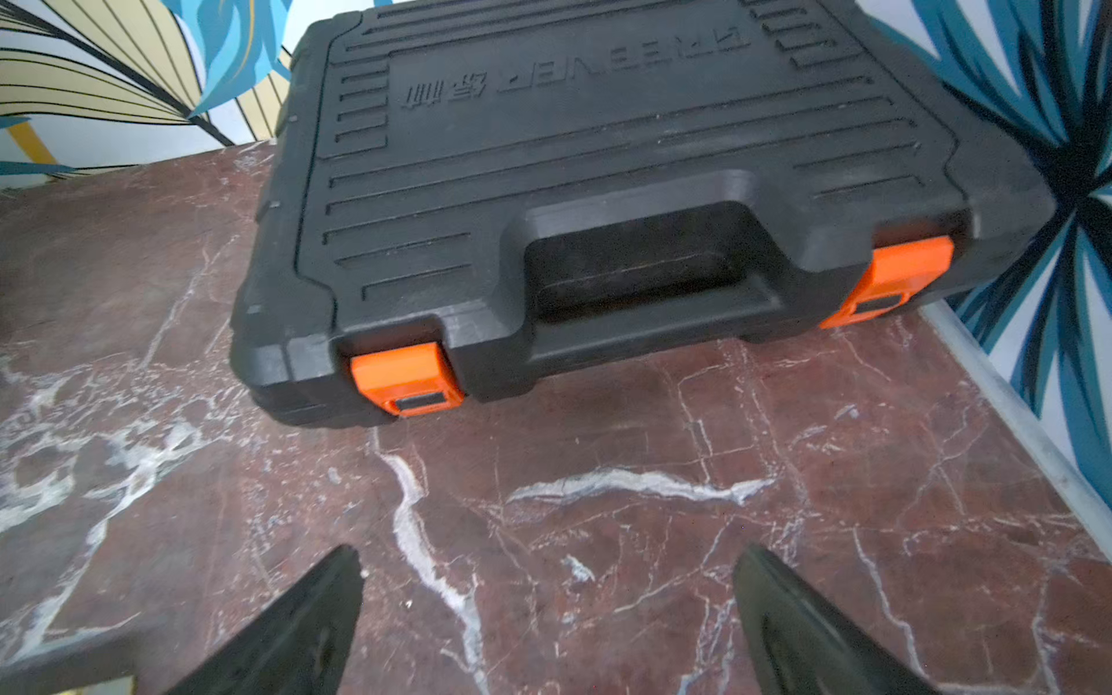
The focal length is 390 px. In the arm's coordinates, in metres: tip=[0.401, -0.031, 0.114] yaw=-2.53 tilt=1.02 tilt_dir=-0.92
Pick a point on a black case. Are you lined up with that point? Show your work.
Black case: at (602, 151)
Going straight down, the gripper lands at: (562, 580)
Gap right in the image ≈ 0.025 m
Gap up in the image ≈ 0.171 m
Image right, in the arm's axes = (cos(yaw), sin(yaw)) = (cos(-2.53), sin(-2.53)) = (-0.819, -0.574)
Image up, in the arm's axes = (-sin(yaw), cos(yaw)) = (0.574, -0.819)
Move = gap right × image right + gap up × image up = 0.025 × (-0.819, -0.574) + 0.171 × (0.574, -0.819) = (0.078, -0.154) m
New position = tip + move = (0.401, -0.031) + (0.078, -0.154) = (0.479, -0.185) m
Length of the move = √(0.078² + (-0.154)²) = 0.173 m
Lined up (within 0.02 m)? 0.173 ≥ 0.02, so no
